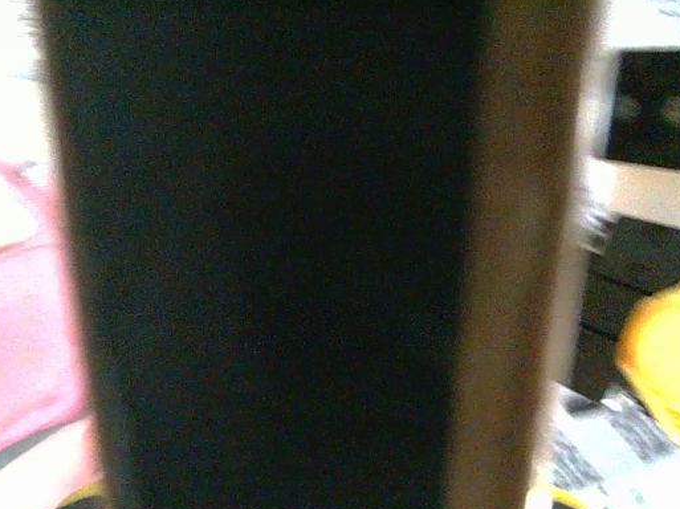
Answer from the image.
* **depth at pixel <658, 406> (centimetres):** 12.0
* **range to pixel <0, 485> (centimetres):** 26.4
* **pixel <5, 101> camera distance (centimetres):** 56.9
* **pixel <622, 101> depth (centimetres):** 19.3
* **distance from camera to pixel <640, 224> (centimetres):** 18.8
* **range pixel <5, 101> to pixel <1, 108> (centimetres):** 1.7
